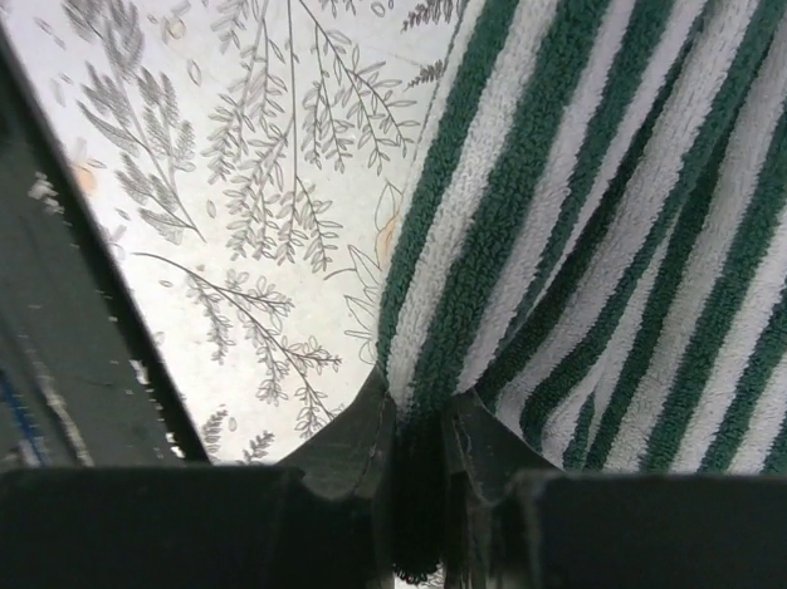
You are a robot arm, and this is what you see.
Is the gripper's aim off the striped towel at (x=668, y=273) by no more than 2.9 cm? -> No
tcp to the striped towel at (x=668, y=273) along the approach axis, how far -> Looks like 2.0 cm.
